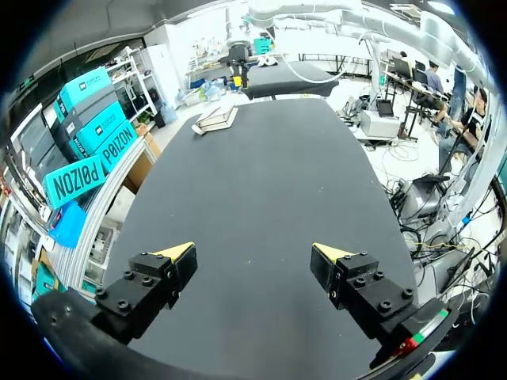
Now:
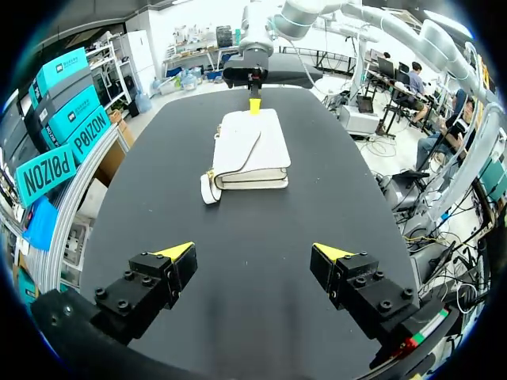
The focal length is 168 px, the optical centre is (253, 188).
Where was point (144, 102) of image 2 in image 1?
[170, 114]
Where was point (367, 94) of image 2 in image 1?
[387, 97]
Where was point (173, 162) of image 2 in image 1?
[192, 173]
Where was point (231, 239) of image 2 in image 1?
[236, 240]
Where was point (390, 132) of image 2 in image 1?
[412, 135]
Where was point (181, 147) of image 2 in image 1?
[200, 160]
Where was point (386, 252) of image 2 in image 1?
[386, 259]
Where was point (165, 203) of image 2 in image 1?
[184, 208]
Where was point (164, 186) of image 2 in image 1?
[183, 194]
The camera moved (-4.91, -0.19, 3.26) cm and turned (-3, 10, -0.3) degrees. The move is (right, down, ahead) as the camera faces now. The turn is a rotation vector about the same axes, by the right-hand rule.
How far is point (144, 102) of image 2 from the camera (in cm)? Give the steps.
Match in image 1: (170, 114)
Lens distortion: too large to triangulate
Depth ≈ 252.9 cm
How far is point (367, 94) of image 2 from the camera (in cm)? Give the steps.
Match in image 1: (387, 97)
Lens distortion: too large to triangulate
Depth ≈ 176.3 cm
